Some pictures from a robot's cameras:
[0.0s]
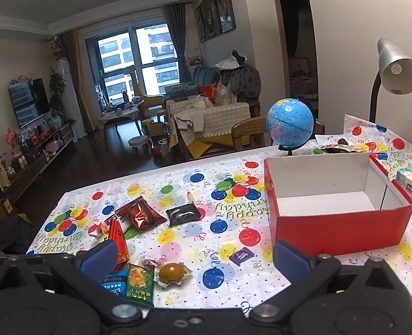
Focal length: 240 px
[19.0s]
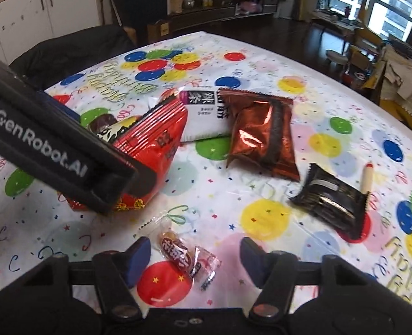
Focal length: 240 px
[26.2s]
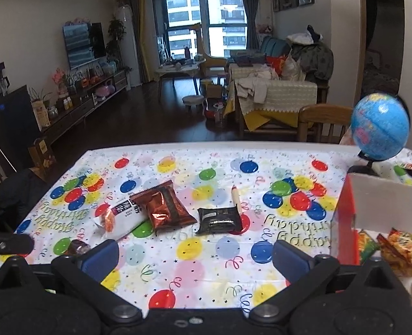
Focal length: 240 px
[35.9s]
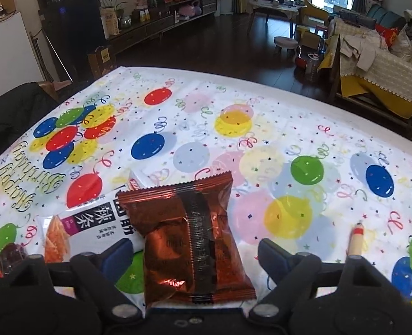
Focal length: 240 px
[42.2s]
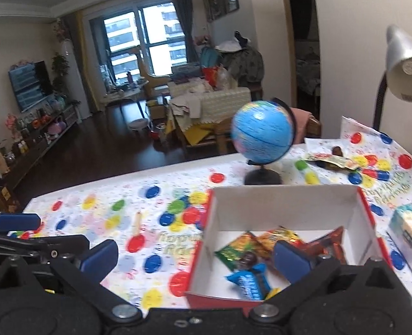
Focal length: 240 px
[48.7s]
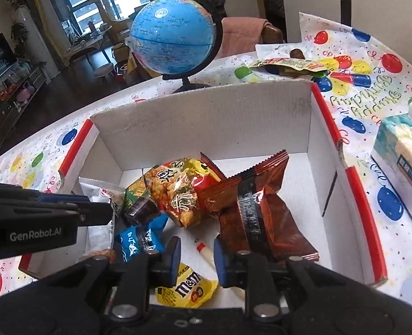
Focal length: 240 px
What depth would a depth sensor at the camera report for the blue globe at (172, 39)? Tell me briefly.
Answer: The camera is 0.31 meters from the blue globe at (172, 39).
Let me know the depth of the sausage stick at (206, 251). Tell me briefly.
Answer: Its depth is about 0.24 meters.
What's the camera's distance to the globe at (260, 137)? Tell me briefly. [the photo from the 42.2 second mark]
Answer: About 0.47 meters from the camera.
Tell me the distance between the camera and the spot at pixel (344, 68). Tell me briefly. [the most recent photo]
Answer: Roughly 0.40 meters from the viewpoint.
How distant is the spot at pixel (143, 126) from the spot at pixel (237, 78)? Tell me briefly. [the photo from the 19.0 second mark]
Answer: Somewhere around 0.25 meters.
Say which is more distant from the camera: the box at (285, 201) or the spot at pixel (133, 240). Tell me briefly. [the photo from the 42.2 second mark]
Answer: I think the spot at pixel (133, 240).
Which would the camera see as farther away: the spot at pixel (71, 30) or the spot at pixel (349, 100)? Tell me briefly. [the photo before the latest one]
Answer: The spot at pixel (71, 30).
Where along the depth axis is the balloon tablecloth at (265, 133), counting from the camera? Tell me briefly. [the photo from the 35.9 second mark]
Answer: Estimated at 0.28 meters.
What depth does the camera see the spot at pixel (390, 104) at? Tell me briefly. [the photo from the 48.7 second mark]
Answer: The camera is 0.31 meters from the spot at pixel (390, 104).
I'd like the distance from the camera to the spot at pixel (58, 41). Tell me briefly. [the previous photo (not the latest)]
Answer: About 3.67 meters.
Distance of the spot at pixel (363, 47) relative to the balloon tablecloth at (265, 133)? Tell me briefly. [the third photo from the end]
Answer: That's roughly 1.54 meters.
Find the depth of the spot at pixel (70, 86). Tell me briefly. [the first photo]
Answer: Around 4.07 meters.
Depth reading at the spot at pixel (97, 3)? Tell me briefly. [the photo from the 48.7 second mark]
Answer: Estimated at 3.38 meters.
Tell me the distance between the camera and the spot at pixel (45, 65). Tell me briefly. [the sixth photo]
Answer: Its depth is about 3.54 meters.
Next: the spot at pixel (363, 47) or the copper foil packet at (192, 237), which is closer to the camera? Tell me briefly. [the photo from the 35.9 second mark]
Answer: Closer: the copper foil packet at (192, 237)
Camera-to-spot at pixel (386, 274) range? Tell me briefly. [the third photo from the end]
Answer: Roughly 0.16 meters from the viewpoint.
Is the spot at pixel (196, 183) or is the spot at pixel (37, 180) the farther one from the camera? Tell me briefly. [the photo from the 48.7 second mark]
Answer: Probably the spot at pixel (37, 180).
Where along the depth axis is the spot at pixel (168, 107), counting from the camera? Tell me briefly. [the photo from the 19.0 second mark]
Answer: It's roughly 0.17 meters from the lens.
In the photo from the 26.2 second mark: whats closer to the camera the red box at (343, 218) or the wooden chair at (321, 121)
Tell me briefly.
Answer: It's the red box.
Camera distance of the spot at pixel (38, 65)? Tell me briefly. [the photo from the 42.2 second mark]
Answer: Its depth is about 3.20 meters.
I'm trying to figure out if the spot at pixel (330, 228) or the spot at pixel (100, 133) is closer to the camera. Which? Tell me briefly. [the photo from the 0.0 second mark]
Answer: The spot at pixel (330, 228) is closer.
